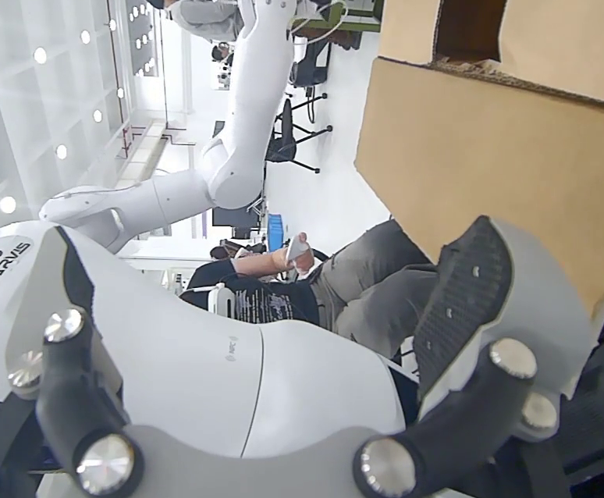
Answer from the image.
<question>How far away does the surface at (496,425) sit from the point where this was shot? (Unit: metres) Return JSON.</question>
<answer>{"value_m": 0.070}</answer>
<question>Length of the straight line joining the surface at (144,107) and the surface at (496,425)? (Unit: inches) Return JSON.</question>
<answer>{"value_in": 273.7}</answer>
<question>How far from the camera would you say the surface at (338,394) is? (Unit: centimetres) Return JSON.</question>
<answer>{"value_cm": 48.0}</answer>
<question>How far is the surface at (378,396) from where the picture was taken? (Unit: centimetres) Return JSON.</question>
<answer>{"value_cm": 49.6}</answer>
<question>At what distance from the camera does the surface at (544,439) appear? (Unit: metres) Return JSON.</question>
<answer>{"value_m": 0.081}</answer>
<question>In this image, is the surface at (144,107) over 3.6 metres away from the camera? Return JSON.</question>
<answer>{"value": true}</answer>
